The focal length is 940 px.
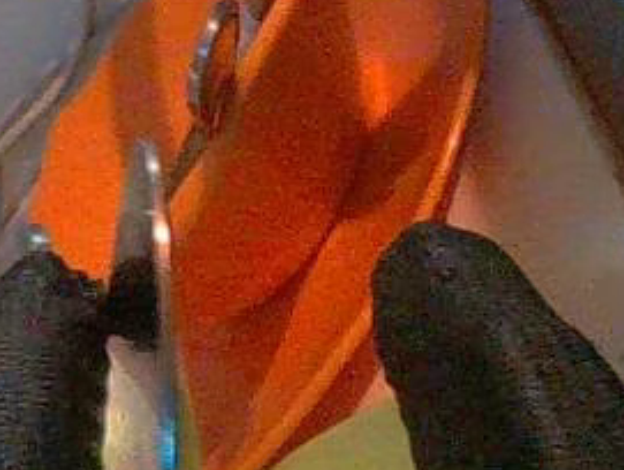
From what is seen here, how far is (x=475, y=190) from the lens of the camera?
8.60 inches

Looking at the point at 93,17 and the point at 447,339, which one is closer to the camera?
the point at 447,339

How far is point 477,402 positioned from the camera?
79 millimetres

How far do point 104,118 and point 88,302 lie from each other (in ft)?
0.89

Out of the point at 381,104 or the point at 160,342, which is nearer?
the point at 160,342

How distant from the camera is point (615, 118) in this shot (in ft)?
0.62

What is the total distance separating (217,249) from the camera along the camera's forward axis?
0.23 metres

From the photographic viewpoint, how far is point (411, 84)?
0.26 metres

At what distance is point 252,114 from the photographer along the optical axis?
20.6 cm

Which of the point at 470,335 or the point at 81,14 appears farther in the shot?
the point at 81,14

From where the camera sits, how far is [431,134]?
236 mm

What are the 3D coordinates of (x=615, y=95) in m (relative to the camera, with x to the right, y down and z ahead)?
(0.059, -0.028, 0.193)

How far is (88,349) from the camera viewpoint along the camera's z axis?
0.269 ft

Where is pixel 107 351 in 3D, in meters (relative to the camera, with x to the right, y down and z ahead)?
(-0.020, 0.011, 0.088)

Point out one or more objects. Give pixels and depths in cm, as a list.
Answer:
- orange plate (353, 63): 25.7 cm

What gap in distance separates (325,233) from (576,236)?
0.296 ft

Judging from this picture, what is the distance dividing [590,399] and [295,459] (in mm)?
133

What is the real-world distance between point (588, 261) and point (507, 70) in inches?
2.73
